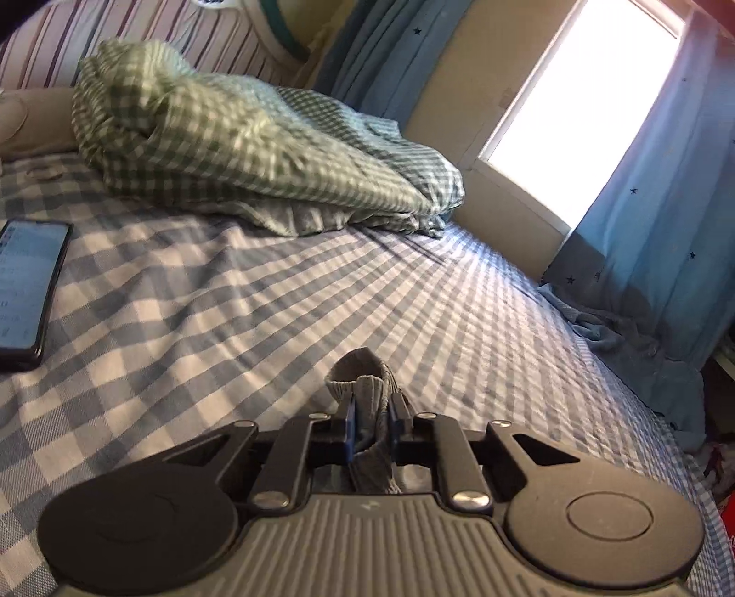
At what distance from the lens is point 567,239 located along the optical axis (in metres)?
1.140

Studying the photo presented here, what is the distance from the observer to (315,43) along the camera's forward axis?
3.702 ft

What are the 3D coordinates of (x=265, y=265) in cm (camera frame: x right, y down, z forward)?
(-11.3, -5.6, 34.9)

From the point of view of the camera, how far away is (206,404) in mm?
179

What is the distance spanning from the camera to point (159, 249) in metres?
0.261

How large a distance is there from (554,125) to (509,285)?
78.3 centimetres

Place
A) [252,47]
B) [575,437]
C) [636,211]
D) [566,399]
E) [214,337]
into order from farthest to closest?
[636,211] → [252,47] → [566,399] → [575,437] → [214,337]

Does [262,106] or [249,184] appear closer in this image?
[249,184]

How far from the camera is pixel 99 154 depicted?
0.912 feet

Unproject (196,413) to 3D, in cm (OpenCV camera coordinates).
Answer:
(-9.9, 5.4, 16.9)

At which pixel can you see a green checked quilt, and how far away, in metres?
[239, 138], 0.323 metres

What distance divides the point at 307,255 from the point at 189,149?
19.5 cm

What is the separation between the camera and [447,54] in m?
1.078

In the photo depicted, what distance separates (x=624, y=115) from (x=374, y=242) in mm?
1310

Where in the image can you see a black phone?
[28, 285]

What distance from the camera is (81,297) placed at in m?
0.178

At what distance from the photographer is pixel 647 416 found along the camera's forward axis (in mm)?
745

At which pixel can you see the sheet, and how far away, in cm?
(276, 294), 31.8 cm

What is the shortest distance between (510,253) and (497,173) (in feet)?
1.090

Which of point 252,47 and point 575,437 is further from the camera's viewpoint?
point 252,47
